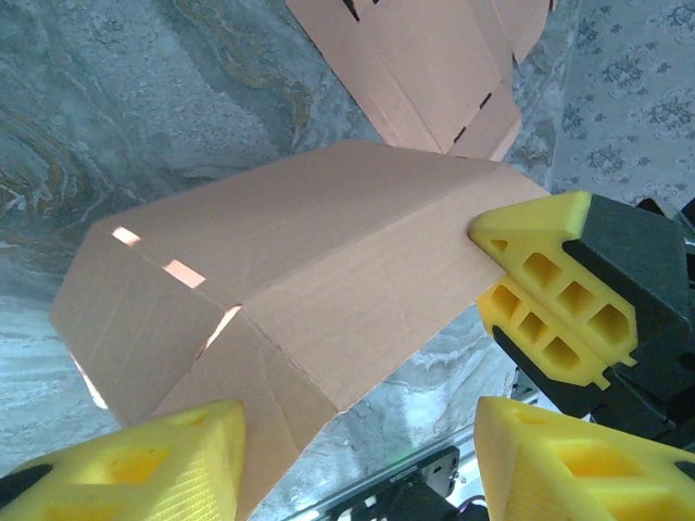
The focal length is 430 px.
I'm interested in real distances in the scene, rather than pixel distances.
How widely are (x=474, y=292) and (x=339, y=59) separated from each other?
0.249 m

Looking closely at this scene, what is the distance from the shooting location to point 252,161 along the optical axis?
292 millimetres

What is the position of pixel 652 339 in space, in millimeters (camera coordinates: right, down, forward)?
(80, 21, 112)

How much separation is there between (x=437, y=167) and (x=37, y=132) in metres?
0.202

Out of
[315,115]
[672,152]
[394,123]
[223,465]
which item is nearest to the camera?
[223,465]

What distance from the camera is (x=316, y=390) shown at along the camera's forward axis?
0.094 m

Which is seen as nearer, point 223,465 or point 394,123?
point 223,465

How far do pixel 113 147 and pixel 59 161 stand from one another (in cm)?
2.8

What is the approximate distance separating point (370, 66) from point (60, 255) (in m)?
0.249

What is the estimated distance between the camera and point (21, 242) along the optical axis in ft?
0.720

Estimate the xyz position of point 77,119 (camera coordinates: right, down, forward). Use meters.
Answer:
(-0.146, -0.075, 0.224)

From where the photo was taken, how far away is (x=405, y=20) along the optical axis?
1.091 ft

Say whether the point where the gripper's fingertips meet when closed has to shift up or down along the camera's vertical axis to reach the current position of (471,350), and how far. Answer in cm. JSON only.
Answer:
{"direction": "down", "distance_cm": 7.5}

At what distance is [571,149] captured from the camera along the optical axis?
0.624 metres

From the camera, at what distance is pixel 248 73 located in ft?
0.909

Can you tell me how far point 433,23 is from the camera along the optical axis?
350 millimetres

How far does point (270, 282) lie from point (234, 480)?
4.7 cm

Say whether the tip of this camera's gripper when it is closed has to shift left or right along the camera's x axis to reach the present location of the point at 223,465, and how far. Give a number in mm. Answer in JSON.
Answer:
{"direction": "left", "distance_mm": 26}

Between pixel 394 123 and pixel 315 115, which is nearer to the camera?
pixel 315 115

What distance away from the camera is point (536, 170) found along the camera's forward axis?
1.758 ft

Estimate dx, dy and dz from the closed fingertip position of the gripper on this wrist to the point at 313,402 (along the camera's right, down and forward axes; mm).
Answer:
(-10, -4, 0)

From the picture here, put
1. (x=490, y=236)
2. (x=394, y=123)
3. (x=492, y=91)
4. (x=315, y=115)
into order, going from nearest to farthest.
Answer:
(x=490, y=236)
(x=315, y=115)
(x=394, y=123)
(x=492, y=91)

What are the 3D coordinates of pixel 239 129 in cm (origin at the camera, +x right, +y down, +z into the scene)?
(-7.5, -8.7, 28.1)

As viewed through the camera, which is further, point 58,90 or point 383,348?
point 58,90

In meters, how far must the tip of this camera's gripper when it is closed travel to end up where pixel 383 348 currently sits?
0.020

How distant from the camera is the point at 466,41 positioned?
1.237 ft

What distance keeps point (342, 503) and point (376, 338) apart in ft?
1.288
